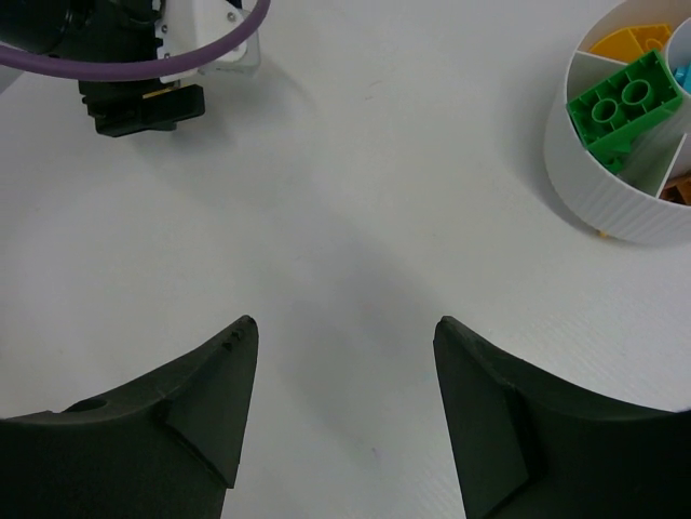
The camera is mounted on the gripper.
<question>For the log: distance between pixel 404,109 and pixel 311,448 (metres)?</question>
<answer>About 0.293 metres, straight-line.</answer>
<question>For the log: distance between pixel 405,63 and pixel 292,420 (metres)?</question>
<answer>About 0.326 metres, straight-line.</answer>
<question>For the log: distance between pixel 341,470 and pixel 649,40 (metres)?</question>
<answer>About 0.362 metres, straight-line.</answer>
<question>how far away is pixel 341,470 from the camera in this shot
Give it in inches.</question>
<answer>Roughly 12.4 inches from the viewpoint.</answer>
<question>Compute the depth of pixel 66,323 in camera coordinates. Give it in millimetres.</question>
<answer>Pixel 66,323 sits about 402 millimetres away.</answer>
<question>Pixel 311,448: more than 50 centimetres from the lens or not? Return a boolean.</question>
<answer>false</answer>
